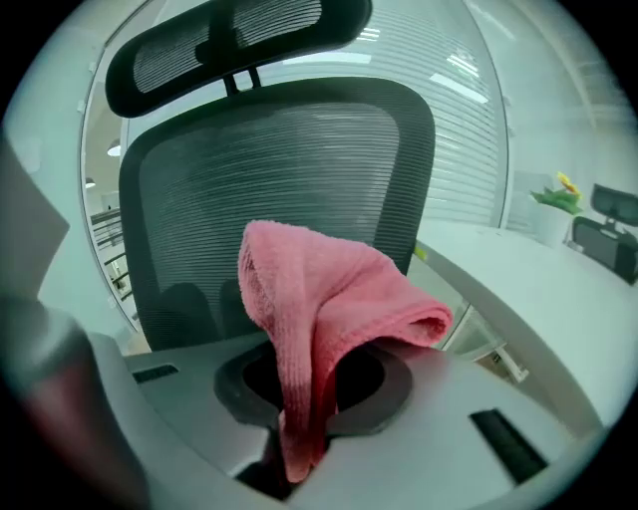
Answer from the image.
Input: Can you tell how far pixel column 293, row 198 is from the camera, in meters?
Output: Around 0.182 m
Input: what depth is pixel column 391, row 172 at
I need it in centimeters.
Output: Around 16.5 cm
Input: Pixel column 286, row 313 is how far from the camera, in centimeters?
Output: Around 6.2 cm
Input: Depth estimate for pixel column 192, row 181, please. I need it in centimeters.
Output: Around 17.6 cm
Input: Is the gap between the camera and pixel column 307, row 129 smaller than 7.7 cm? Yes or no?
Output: No
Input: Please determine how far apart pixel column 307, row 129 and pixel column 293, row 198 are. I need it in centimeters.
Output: Around 9.0 cm
